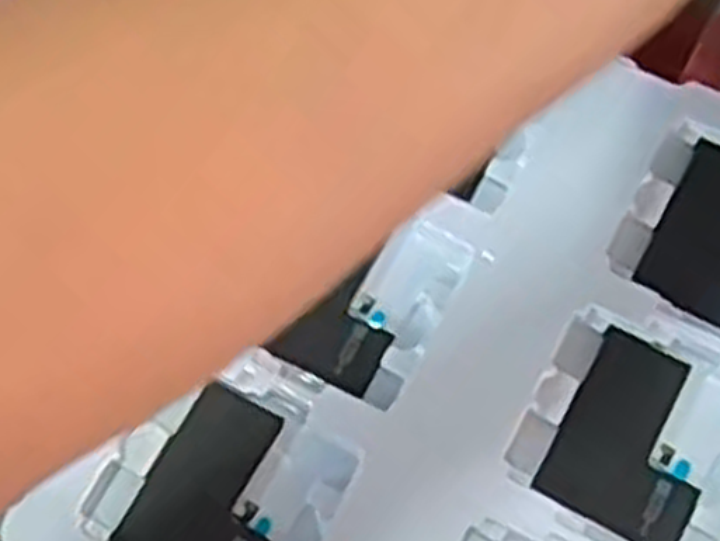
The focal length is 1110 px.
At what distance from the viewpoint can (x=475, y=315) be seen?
0.47 m

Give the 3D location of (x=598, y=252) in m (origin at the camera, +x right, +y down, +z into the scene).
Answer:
(0.102, -0.008, 0.476)

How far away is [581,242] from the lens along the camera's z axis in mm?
477

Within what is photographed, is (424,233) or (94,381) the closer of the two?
(94,381)

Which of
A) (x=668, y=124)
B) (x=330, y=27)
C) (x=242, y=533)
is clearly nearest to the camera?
(x=330, y=27)

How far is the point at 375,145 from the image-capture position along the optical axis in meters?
0.20

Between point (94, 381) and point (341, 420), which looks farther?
point (341, 420)

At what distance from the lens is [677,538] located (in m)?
0.44

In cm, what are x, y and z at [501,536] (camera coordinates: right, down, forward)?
(5.6, 10.5, 43.9)

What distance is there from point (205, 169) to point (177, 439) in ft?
0.94

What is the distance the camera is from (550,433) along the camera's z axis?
0.45m

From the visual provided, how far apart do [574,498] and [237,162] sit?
0.974 feet

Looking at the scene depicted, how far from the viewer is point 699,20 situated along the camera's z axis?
1.771ft

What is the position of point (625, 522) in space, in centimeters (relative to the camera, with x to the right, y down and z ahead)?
(10.6, 10.0, 44.2)

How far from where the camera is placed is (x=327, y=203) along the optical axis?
0.21 metres

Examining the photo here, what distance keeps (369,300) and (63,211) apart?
30.4cm

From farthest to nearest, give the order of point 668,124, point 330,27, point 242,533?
point 668,124
point 242,533
point 330,27

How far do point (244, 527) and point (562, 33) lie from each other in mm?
289

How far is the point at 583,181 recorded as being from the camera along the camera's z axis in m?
0.49

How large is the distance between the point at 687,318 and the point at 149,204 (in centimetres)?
33.0

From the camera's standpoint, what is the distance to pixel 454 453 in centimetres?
44.9

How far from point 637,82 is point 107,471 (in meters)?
0.29
